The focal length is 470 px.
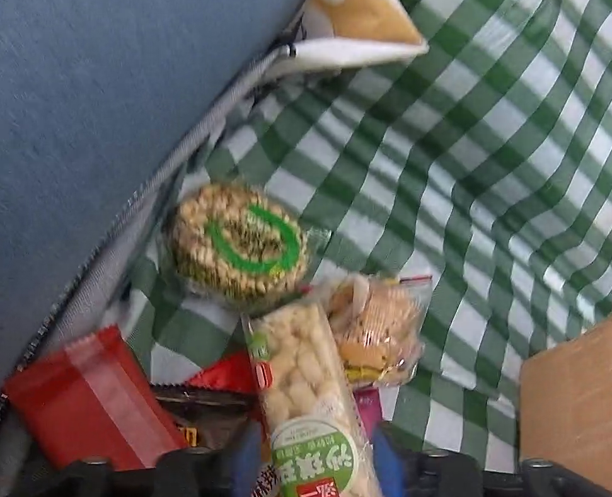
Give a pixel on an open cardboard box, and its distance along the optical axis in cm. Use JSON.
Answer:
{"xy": [602, 401], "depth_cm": 27.3}

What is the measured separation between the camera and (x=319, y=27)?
35.8 cm

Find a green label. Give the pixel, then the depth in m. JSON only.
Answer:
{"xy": [314, 457], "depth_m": 0.187}

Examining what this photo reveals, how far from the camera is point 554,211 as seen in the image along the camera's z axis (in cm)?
46.0

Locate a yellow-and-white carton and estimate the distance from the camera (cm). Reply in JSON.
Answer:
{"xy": [363, 4], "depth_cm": 32.0}

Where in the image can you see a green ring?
(237,247)

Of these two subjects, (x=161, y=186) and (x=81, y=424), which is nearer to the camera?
(x=81, y=424)

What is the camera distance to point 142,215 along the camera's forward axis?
0.245 metres

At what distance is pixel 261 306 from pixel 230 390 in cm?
6.2

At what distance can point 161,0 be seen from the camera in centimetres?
15.9

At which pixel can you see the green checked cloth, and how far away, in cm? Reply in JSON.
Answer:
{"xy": [520, 148], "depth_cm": 42.8}

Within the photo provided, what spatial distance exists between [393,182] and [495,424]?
0.230m

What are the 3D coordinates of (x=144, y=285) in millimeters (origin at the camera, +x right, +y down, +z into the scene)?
(-81, 17, 226)

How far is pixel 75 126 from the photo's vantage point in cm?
12.4

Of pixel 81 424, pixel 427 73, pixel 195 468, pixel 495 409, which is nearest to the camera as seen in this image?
pixel 195 468

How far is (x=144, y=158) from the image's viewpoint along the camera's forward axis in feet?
0.649

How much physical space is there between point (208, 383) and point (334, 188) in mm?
206

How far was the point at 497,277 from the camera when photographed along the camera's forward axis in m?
0.431

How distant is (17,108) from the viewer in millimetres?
99

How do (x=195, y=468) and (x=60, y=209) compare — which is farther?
(x=60, y=209)

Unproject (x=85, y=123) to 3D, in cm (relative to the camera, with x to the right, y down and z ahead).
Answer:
(-6.6, -4.0, 12.8)

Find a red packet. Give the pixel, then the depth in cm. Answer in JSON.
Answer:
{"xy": [92, 401], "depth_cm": 15.8}

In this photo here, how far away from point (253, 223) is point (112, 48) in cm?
15.5
